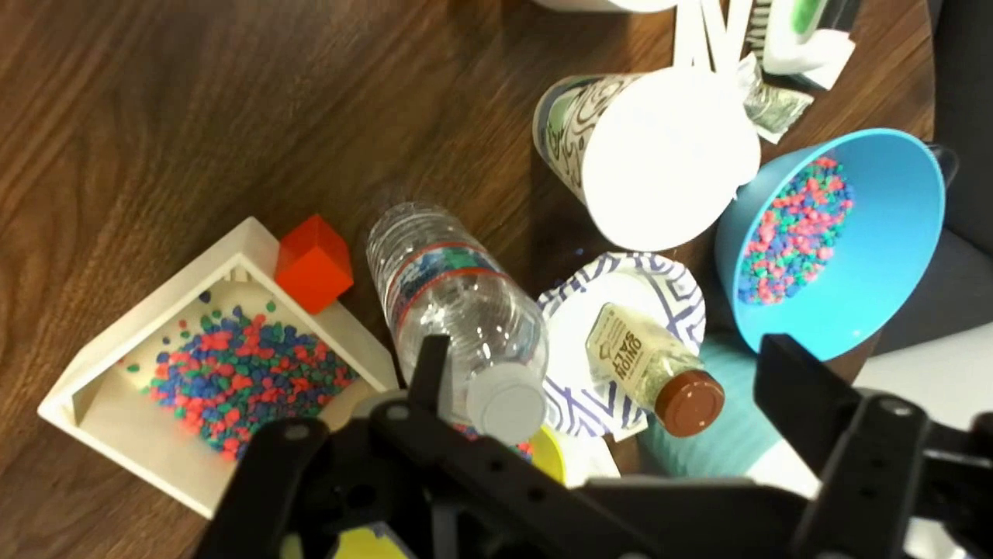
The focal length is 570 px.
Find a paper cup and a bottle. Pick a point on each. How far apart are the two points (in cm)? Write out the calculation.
Paper cup: at (646, 140), depth ≈ 26.6 cm
Bottle: at (639, 355), depth ≈ 38.2 cm
Offset in the image plane ≈ 11.8 cm
Depth offset = 38.2 - 26.6 = 11.6 cm
Total distance = √(offset in the image plane² + depth offset²) = √(11.8² + 11.6²) = 16.5 cm
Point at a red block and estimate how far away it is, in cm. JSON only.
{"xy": [312, 265], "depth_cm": 30.1}
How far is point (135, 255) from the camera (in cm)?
33.1
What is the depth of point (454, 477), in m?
0.09
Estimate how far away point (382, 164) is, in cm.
35.1
